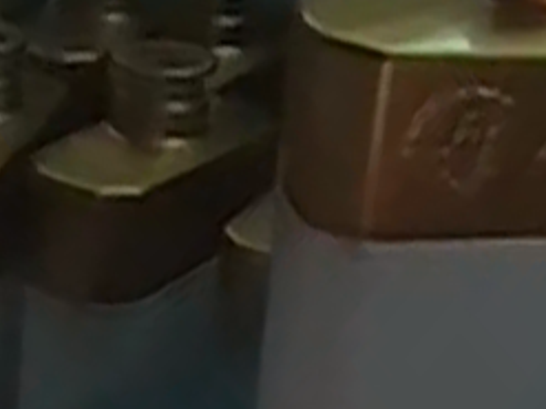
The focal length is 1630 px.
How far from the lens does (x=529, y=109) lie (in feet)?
1.104

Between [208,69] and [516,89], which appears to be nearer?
[516,89]

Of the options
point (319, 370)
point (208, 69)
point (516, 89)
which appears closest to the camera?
point (516, 89)

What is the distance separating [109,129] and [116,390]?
9.3 cm

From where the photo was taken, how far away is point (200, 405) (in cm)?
57.4

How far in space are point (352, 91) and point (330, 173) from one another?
19 millimetres

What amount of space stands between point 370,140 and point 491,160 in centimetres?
2.6

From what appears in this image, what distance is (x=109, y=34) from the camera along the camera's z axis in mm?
669

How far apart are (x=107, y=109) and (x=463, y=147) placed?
0.845ft

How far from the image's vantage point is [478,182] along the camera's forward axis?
1.125ft

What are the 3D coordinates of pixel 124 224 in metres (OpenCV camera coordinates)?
(-0.051, 0.007, 0.558)

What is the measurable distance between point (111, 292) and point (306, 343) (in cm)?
21.1

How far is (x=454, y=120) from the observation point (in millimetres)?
335

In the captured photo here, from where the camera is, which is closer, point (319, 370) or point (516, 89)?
point (516, 89)

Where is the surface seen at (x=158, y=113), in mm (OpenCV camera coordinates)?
(-40, -31, 563)

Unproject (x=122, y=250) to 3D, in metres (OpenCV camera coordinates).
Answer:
(-0.052, 0.016, 0.563)

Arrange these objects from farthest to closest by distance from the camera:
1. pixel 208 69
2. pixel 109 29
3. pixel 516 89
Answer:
pixel 109 29
pixel 208 69
pixel 516 89

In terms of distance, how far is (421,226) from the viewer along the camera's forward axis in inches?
13.72

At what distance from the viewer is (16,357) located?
57.6 cm

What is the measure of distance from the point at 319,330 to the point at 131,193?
0.195m

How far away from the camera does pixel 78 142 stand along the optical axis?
1.831 feet

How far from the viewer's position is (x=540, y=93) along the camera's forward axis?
1.100 feet

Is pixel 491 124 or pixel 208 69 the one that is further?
pixel 208 69
